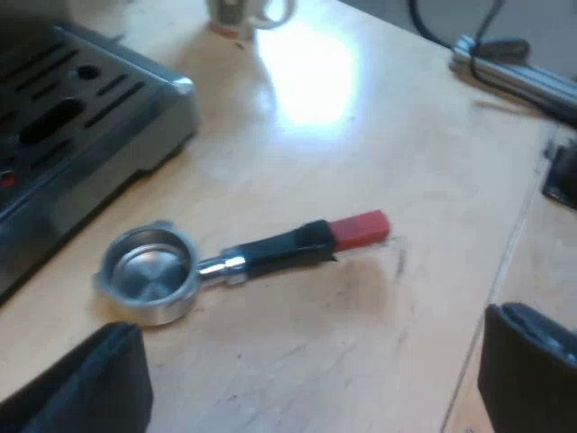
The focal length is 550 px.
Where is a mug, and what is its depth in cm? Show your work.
Position in the image: (235, 18)
Opposite edges: (211, 19), (288, 19)
Size in the image = 288 - 211 = 77 px
Real size ≈ 8.5 cm
Distance from the camera = focal length * real size / size in the image = 550 * 8.5 / 77 = 60.7 cm
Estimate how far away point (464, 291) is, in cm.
41.5
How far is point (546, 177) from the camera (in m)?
0.512
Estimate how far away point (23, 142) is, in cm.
36.6
